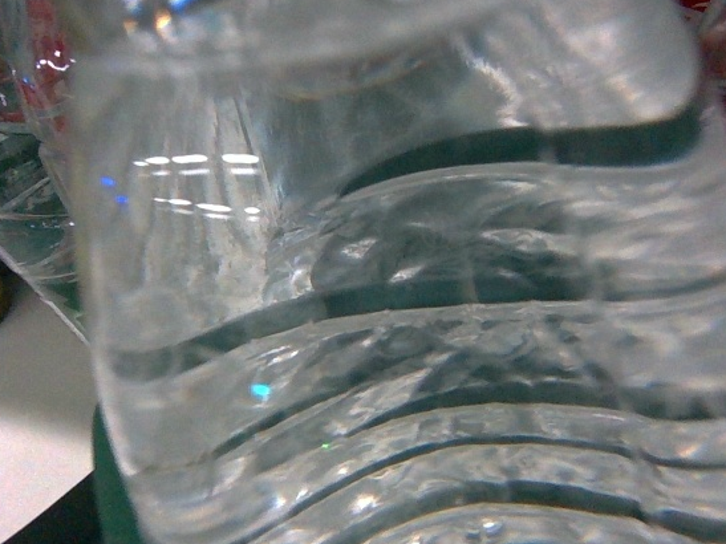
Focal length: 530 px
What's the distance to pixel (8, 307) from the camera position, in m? Pixel (8, 307) sits about 0.356 metres away.
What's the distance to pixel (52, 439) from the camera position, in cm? It's about 27.4 centimetres away.
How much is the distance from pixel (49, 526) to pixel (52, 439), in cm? They're about 24.6 centimetres apart.
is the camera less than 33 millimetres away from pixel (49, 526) no
